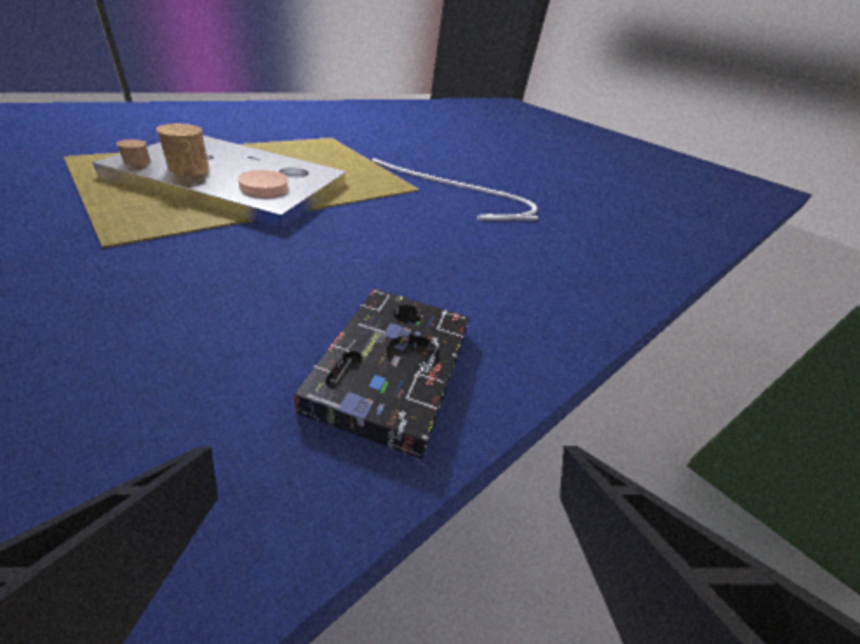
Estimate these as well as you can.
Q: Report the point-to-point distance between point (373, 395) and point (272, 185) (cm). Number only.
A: 25
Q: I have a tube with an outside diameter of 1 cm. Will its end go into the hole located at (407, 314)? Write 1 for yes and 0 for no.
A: 1
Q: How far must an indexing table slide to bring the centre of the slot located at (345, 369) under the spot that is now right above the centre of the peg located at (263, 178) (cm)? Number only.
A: 25
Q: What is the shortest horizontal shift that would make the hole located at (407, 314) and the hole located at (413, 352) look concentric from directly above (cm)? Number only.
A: 4
